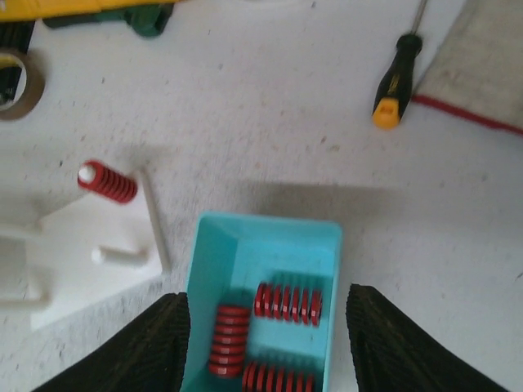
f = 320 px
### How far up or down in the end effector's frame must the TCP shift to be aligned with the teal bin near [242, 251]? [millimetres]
It's 108 millimetres down.

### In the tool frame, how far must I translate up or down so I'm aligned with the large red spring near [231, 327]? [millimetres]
The gripper should go 137 millimetres down.

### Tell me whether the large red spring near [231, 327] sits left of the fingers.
Yes

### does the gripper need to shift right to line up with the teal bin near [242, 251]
No

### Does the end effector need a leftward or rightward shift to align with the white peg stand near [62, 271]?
Going by the photo, left.

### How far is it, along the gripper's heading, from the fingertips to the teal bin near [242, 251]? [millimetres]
Approx. 170 millimetres.

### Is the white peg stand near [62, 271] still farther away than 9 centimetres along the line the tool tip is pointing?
Yes

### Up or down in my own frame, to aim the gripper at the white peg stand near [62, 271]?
The gripper should go down.

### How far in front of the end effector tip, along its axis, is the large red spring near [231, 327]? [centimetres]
10.8 centimetres more.

